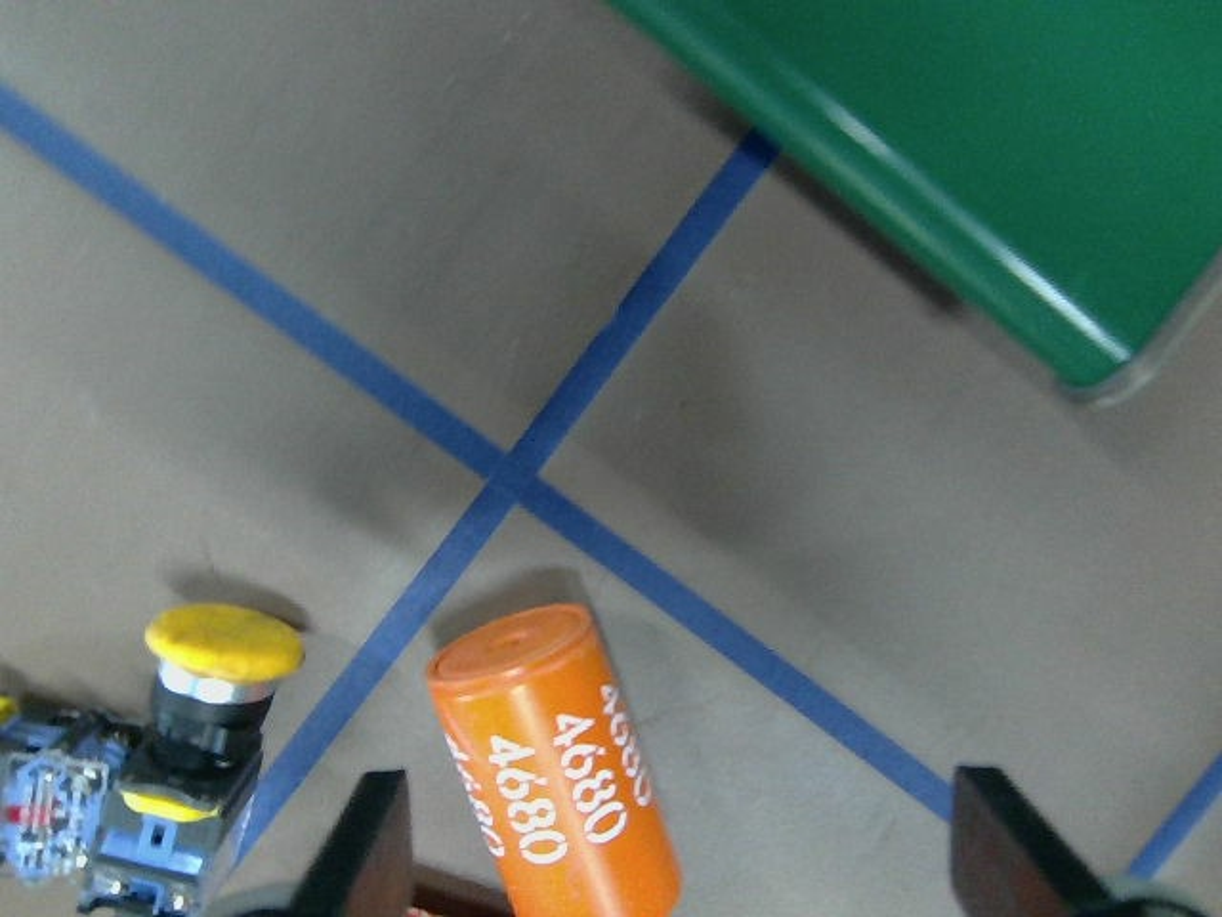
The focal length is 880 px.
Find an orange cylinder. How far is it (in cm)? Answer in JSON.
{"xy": [554, 767], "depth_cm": 21.4}
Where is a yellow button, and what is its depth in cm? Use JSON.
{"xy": [210, 667], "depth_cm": 21.1}
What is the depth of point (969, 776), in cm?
14.0
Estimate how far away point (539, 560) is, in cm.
25.3
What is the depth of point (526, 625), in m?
0.241
